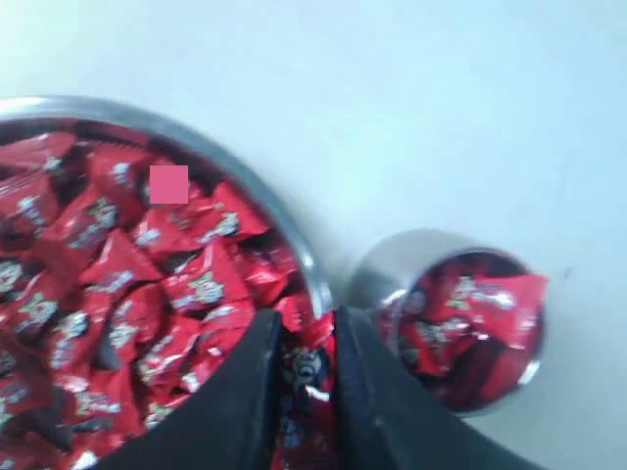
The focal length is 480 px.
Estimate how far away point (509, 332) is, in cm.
18.8
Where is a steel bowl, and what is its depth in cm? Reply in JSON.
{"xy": [96, 117], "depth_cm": 19.6}
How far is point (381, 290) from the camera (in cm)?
20.1
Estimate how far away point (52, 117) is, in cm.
19.6
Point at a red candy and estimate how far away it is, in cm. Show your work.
Position in the image: (120, 266)
Endpoints: (97, 290), (139, 251)
Apparent span = √((139 - 97)² + (290 - 251)²) = 57 px
Real span ≈ 2.7 cm
Distance = focal length × real span / apparent span = 480 × 2.7 / 57 = 22.7 cm
